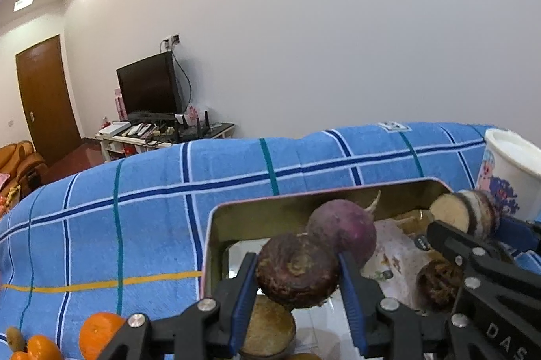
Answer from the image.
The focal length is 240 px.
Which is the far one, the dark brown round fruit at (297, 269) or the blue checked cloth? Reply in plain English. The blue checked cloth, by depth.
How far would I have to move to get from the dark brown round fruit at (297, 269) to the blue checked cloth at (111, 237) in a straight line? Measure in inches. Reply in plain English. About 8 in apart.
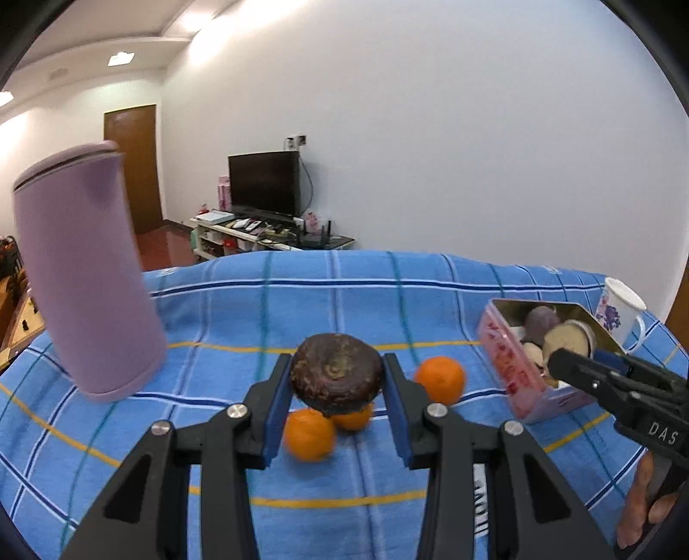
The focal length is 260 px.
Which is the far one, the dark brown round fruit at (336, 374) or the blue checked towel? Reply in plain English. The blue checked towel, by depth.
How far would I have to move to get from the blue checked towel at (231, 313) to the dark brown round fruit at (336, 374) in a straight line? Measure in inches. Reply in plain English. About 9 in apart.
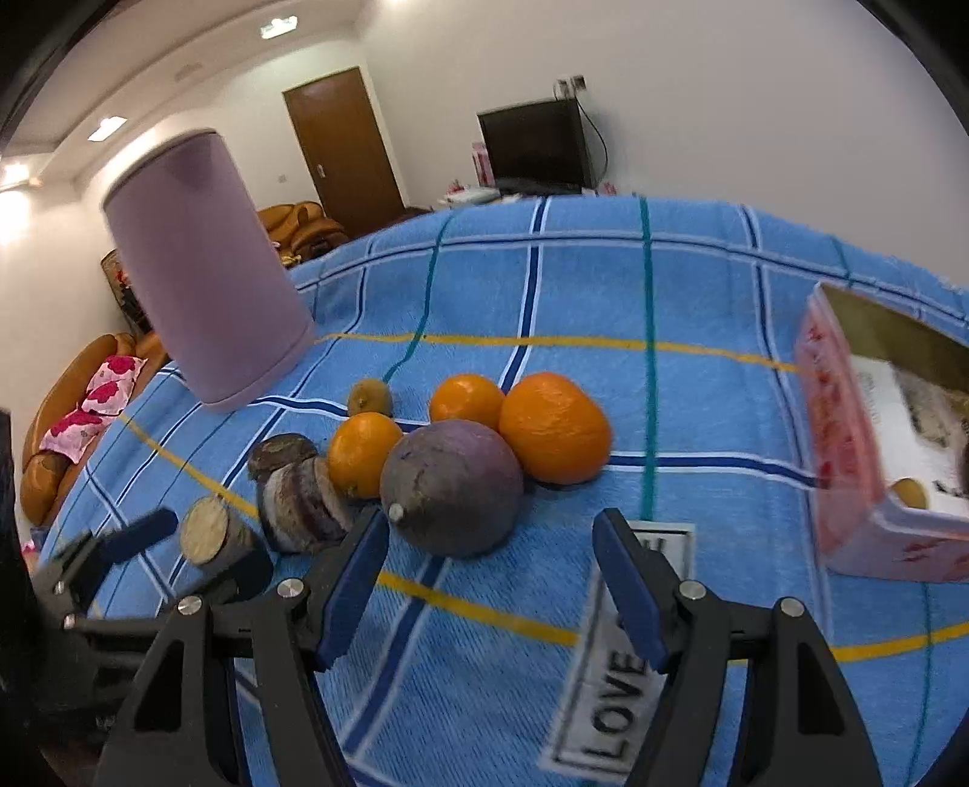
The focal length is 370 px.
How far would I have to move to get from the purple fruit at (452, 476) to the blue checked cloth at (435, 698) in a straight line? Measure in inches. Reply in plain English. About 3 in apart.
